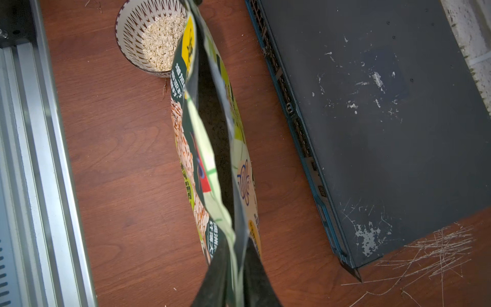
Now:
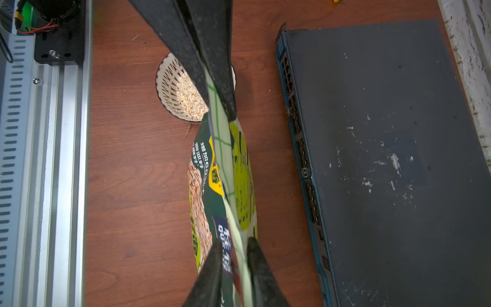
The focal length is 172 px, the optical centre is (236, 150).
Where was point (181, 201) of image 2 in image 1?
[170, 163]
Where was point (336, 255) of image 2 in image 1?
[331, 180]
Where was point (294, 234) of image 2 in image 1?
[289, 174]
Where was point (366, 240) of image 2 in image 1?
[358, 161]
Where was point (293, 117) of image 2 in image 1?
[270, 56]
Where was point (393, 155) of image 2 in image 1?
[375, 73]
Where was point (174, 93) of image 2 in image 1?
[140, 51]
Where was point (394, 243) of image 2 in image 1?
[386, 158]
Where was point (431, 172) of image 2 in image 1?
[414, 83]
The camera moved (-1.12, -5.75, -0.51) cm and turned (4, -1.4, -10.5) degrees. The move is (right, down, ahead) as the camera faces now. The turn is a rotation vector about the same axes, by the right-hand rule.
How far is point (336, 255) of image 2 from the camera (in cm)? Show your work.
Match in image 1: (331, 180)
Lens distortion: small, but non-square pixels can throw off triangulation
Estimated depth ~ 24.2 cm
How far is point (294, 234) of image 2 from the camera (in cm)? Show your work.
Match in image 1: (289, 174)
Lens distortion: small, but non-square pixels can throw off triangulation
Estimated depth ~ 28.2 cm
